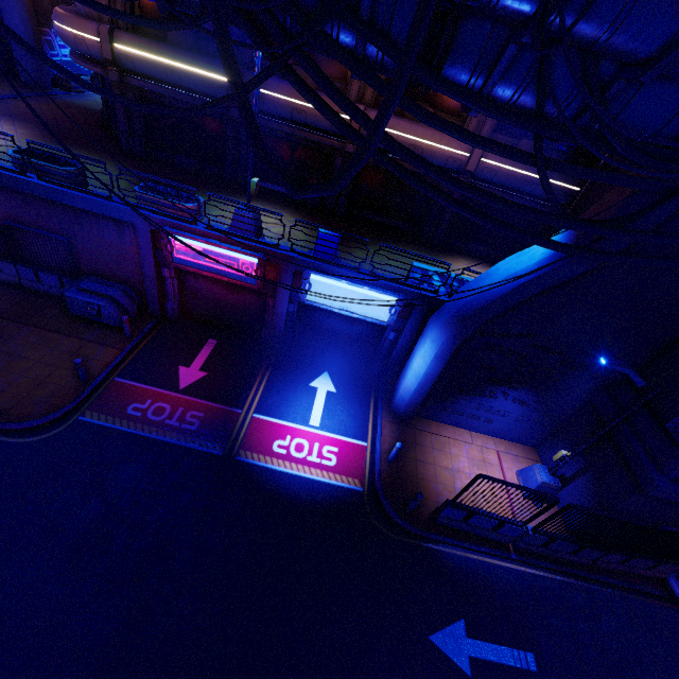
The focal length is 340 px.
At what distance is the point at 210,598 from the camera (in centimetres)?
830

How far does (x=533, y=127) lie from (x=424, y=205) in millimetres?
12058

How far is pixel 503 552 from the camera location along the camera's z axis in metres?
10.7

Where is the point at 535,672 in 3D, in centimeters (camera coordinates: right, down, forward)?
(505, 858, 876)

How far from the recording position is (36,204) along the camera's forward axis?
12.4 m

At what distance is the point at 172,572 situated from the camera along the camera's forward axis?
8500mm

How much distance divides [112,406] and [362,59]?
39.4 ft

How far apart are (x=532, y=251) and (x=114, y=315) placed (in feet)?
48.3

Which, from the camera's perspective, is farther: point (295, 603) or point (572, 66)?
point (295, 603)

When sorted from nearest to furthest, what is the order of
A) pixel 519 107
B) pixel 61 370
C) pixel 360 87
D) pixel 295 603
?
pixel 519 107
pixel 295 603
pixel 61 370
pixel 360 87

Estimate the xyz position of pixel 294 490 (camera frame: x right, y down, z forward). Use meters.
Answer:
(-1.43, 4.79, 10.76)

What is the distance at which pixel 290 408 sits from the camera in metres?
13.1

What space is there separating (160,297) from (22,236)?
18.2 ft

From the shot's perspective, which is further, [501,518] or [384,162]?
[501,518]

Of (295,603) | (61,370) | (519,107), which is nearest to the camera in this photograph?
(519,107)

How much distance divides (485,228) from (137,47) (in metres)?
16.6

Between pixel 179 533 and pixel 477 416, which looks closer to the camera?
pixel 179 533

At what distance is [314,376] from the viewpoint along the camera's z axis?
1465 cm

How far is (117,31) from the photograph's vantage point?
13.1m

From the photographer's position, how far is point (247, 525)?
9.70m

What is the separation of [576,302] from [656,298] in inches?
79.7

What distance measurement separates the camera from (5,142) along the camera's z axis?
46.3ft

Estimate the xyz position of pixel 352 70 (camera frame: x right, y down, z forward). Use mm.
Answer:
(197, -3995, 5043)
